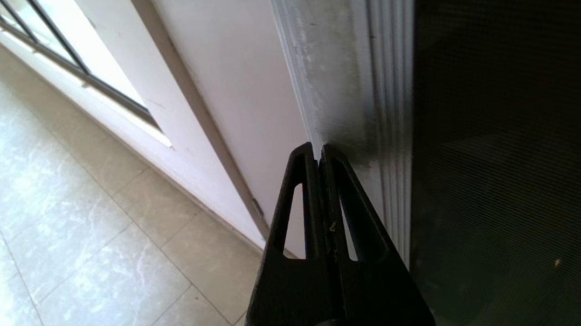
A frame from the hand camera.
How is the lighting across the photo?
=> It is bright on the left near the window and dark on the right.
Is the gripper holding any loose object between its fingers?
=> No, nothing visible
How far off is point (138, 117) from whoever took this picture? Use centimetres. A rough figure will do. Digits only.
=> 156
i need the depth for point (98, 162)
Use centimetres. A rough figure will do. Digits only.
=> 226
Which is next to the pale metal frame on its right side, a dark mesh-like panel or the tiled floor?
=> The dark mesh-like panel is next to the frame on its right side.
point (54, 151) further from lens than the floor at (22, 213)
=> Yes.
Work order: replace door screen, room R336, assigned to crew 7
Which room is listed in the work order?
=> R336
